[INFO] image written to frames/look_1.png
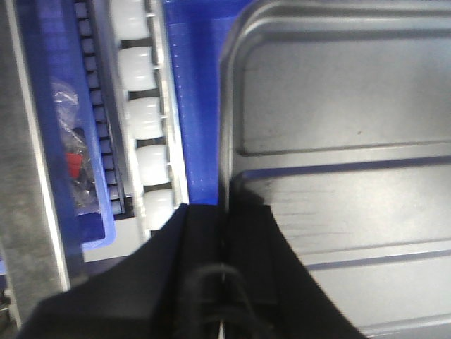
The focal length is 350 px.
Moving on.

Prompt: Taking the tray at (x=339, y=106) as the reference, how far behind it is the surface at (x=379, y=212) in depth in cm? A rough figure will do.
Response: 2 centimeters.

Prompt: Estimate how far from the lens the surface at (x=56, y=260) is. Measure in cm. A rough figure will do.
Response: 22 centimeters.

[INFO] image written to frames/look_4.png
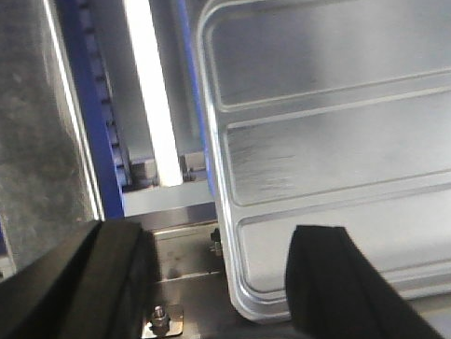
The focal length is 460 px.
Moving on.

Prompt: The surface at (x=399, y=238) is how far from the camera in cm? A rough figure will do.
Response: 20 centimeters.

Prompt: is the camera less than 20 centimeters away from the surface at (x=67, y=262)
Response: Yep.

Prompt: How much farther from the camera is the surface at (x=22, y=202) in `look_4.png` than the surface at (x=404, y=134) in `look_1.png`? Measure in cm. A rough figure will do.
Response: 7 centimeters.

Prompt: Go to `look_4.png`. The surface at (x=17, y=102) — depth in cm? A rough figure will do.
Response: 18 centimeters.

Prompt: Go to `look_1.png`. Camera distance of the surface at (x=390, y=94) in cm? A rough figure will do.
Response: 12 centimeters.

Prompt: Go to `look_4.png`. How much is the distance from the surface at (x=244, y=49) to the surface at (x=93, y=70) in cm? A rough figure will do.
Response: 7 centimeters.

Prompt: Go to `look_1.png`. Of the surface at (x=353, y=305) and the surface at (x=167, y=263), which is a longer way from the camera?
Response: The surface at (x=353, y=305).

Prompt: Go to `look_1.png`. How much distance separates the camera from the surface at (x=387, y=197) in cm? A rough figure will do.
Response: 13 centimeters.

